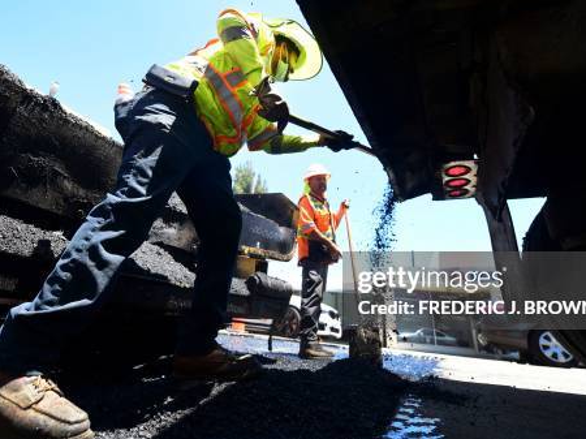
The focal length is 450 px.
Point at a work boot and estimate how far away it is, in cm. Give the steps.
Position in the image: (215, 366)
Opposite edges: (172, 368), (261, 366)
Apparent size = √((261 - 172)² + (368 - 366)²) = 89 px
Actual size ≈ 32.4 cm
Distance from the camera = focal length · actual size / apparent size = 450 · 32.4 / 89 = 163.8 cm
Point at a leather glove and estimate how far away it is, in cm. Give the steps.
Position in the image: (272, 106)
Opposite edges: (259, 84), (284, 129)
Apparent size = √((284 - 259)² + (129 - 84)²) = 51 px
Actual size ≈ 19.8 cm
Distance from the camera = focal length · actual size / apparent size = 450 · 19.8 / 51 = 174.7 cm
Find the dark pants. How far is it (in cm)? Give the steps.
Position in the image: (126, 228)
Opposite edges: (27, 371), (210, 140)
Apparent size = √((210 - 27)² + (371 - 140)²) = 295 px
Actual size ≈ 87.8 cm
Distance from the camera = focal length · actual size / apparent size = 450 · 87.8 / 295 = 133.9 cm
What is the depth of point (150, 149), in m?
1.362
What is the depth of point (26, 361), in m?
1.098
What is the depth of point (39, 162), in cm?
156.0
